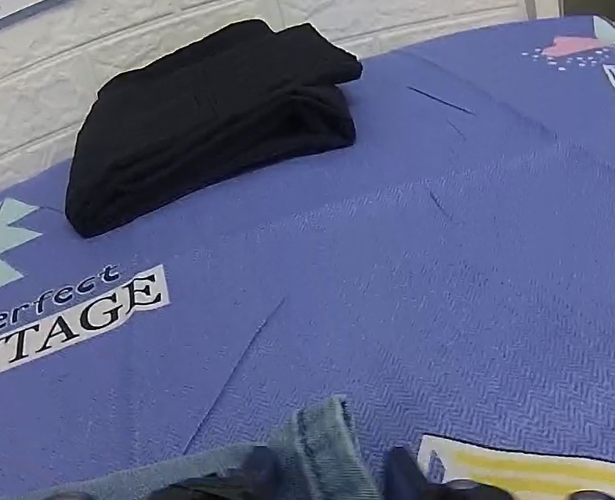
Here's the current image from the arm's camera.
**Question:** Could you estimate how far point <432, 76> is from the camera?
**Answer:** 453 mm

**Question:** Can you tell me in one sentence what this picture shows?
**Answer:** A folded black cloth item lies on a blue-purple printed sheet beside a white brick-patterned wall, with part of a denim item at the bottom edge.

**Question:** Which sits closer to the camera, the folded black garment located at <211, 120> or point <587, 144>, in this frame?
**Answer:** point <587, 144>

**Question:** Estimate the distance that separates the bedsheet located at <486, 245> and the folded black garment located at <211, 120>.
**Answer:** 196 mm

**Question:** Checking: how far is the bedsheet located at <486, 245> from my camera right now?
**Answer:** 247 mm

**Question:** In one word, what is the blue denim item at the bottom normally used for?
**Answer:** Wearing

